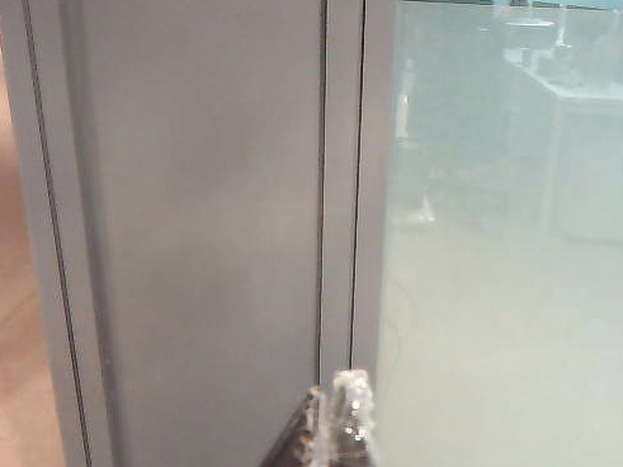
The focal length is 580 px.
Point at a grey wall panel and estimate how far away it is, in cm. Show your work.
Position in the image: (187, 163)
Edge pixels: (23, 176), (321, 176)
Size in the image = 321 − 23 = 298 px
Actual size ≈ 24.4 cm
Depth = focal length × actual size / size in the image = 580 × 24.4 / 298 = 47.5 cm
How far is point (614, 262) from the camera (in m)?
0.506
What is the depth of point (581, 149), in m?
0.486
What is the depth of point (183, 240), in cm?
49.9
